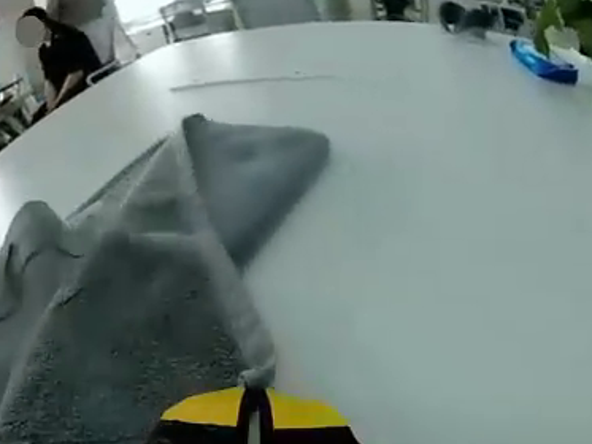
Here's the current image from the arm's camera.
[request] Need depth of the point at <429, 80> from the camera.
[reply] 17.0 inches.
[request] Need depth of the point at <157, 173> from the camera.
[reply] 10.2 inches.
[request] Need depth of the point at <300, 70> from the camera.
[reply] 20.3 inches.
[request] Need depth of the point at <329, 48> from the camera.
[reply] 24.7 inches.
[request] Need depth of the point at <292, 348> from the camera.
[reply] 6.4 inches.
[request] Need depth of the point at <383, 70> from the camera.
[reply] 18.7 inches.
